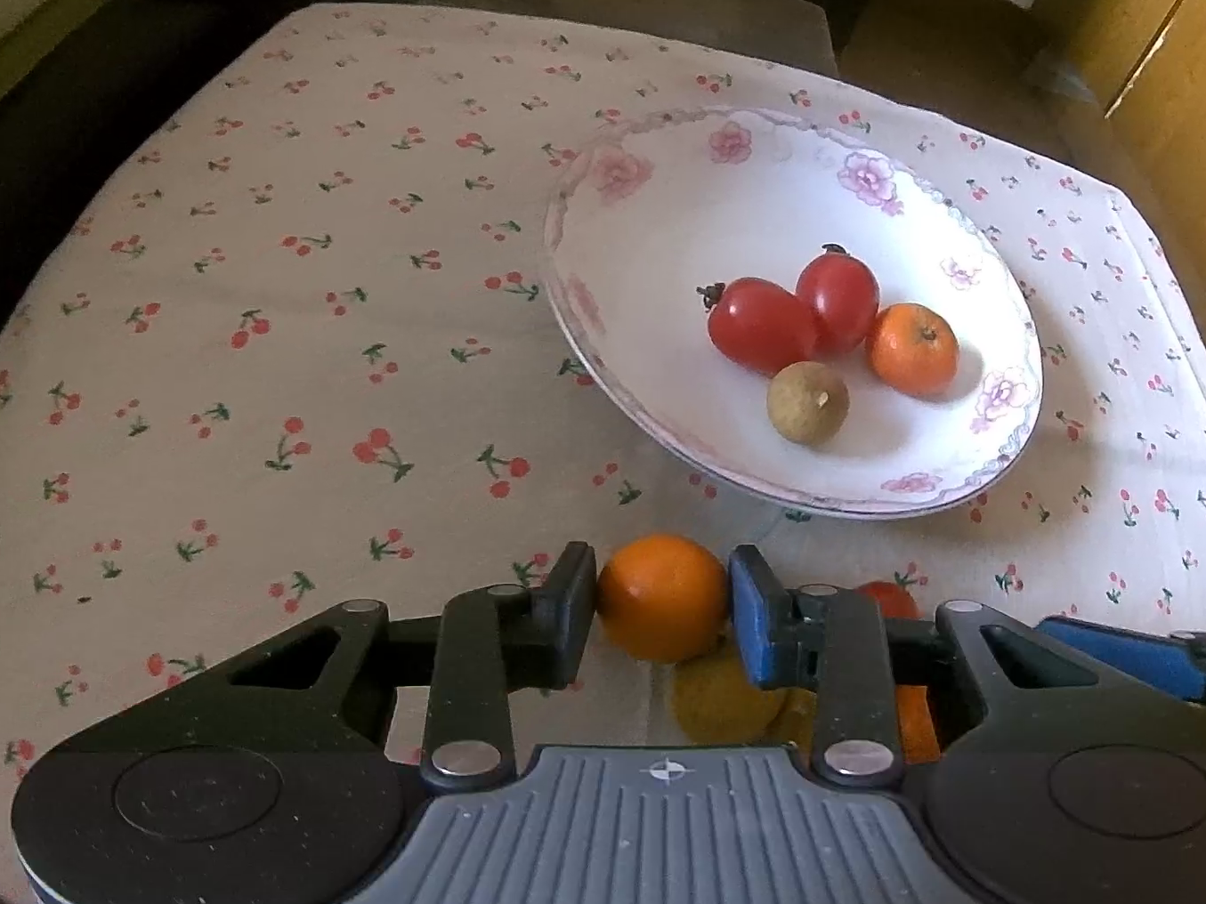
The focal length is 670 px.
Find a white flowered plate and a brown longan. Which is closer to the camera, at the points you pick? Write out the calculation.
White flowered plate: pixel (632, 223), depth ≈ 24.2 cm
Brown longan: pixel (805, 399), depth ≈ 19.3 cm
Depths: 19.3 < 24.2
Closer: brown longan
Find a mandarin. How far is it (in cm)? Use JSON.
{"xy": [663, 597], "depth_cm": 14.1}
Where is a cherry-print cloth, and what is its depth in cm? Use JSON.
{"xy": [268, 339], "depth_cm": 19.5}
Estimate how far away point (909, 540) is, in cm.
21.2
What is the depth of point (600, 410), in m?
0.212
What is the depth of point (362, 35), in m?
0.305
